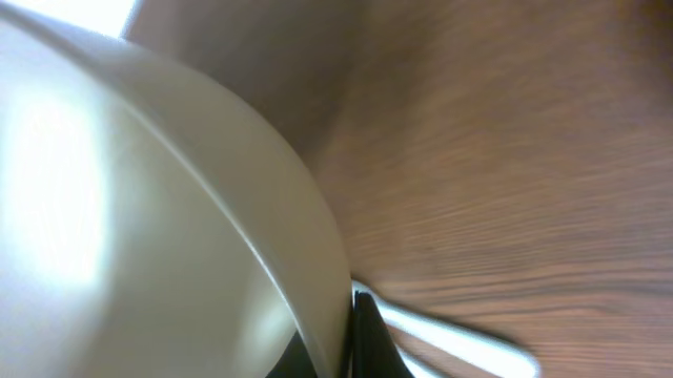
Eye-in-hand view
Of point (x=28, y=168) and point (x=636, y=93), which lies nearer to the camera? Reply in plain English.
point (x=28, y=168)
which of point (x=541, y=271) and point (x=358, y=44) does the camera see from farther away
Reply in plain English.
Point (x=358, y=44), by depth.
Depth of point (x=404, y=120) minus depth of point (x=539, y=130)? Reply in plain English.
Point (x=404, y=120) is farther by 5.0 cm.
